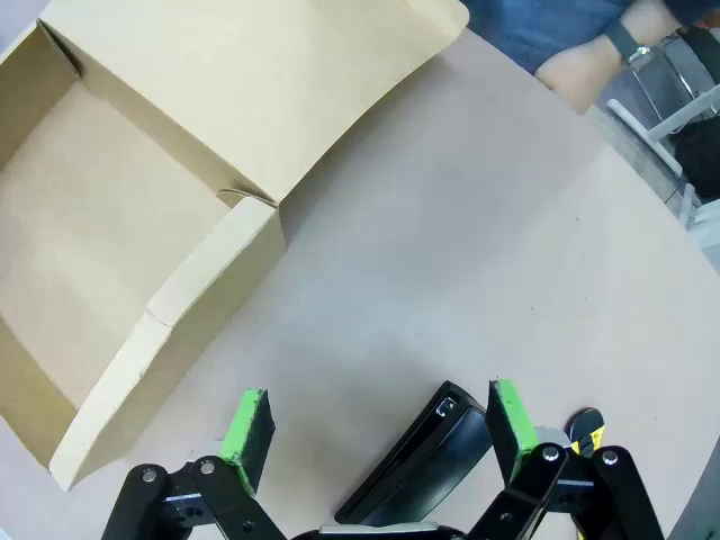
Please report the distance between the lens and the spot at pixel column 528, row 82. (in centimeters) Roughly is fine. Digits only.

31

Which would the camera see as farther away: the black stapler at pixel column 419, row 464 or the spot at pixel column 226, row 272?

black stapler at pixel column 419, row 464

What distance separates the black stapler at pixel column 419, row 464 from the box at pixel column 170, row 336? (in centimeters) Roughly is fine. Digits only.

14

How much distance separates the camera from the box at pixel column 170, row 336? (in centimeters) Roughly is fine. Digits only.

17

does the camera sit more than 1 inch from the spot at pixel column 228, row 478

yes

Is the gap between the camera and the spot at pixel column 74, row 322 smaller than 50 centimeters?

yes

